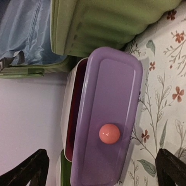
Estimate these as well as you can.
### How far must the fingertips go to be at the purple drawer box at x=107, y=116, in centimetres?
About 6.5 cm straight-line.

